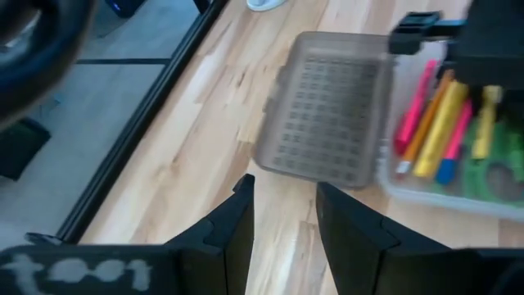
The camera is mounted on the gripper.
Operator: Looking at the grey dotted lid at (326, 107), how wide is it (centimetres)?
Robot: approx. 16.5 centimetres
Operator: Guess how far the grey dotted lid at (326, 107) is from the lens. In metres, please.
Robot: approx. 0.354 metres
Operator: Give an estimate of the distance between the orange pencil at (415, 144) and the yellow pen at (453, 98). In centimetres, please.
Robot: approx. 6.0 centimetres
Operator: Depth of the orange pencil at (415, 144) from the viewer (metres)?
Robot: approx. 0.287 metres
